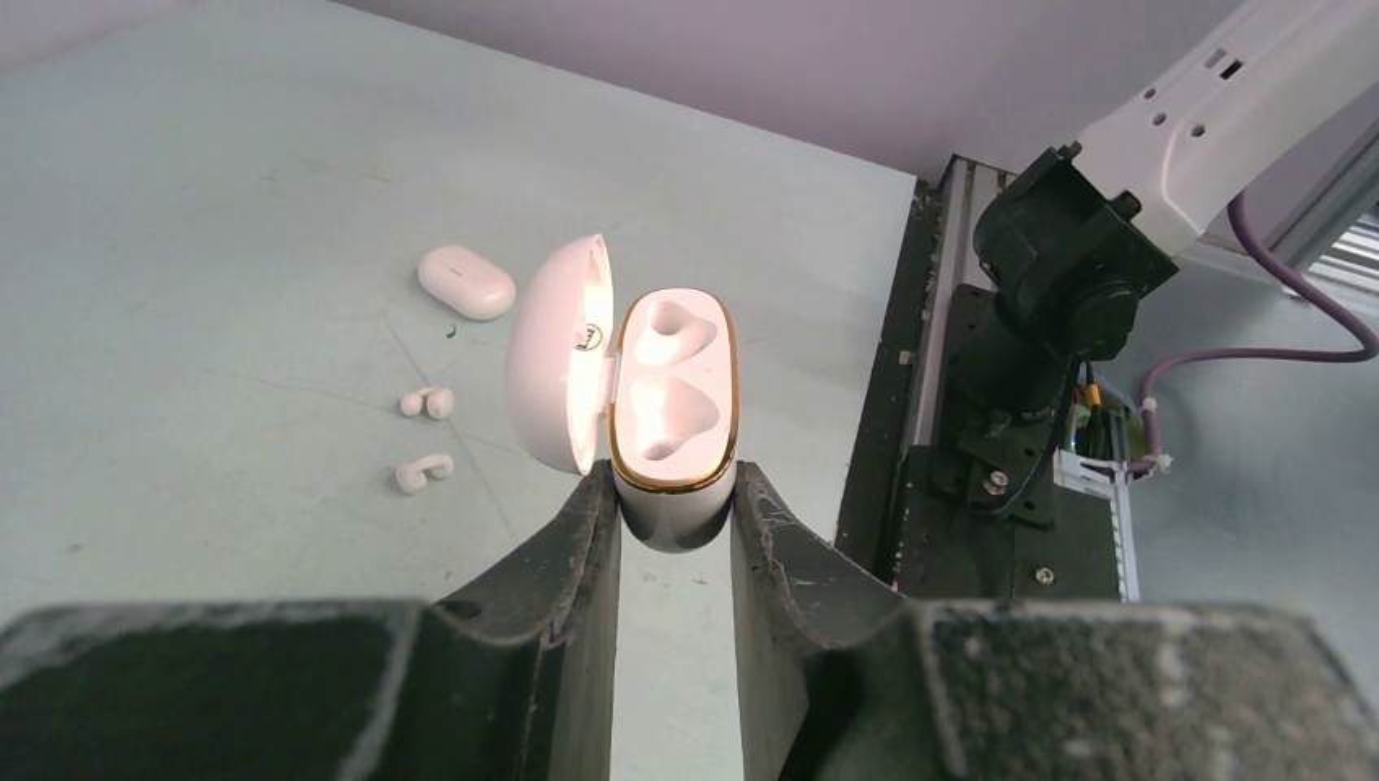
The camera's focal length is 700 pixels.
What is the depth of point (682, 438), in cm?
12.3
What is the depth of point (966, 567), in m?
0.363
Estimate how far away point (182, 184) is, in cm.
48.3
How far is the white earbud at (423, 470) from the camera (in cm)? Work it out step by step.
Physical size ≈ 2.8 cm
Edge pixels: (397, 484), (451, 457)
Size in the image = sqrt((451 - 397)^2 + (484 - 457)^2) = 60 px
Depth = focal length * physical size / size in the image = 700 * 2.8 / 60 = 32.7 cm
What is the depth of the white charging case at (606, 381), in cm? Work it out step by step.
Physical size ≈ 4.2 cm
Edge pixels: (513, 332), (735, 449)
Size in the image = sqrt((735 - 513)^2 + (449 - 332)^2) = 251 px
Depth = focal length * physical size / size in the image = 700 * 4.2 / 251 = 11.7 cm
